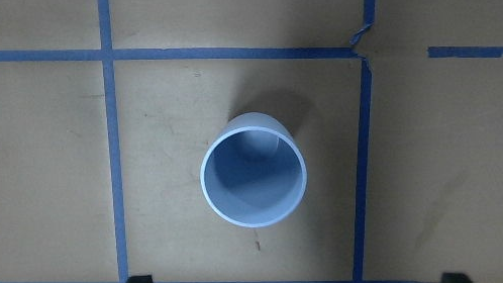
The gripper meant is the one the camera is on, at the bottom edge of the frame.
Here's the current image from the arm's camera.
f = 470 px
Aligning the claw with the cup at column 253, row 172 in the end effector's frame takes 2.2 centimeters left and 2.9 centimeters down.
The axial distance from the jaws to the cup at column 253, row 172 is 27.3 centimeters.
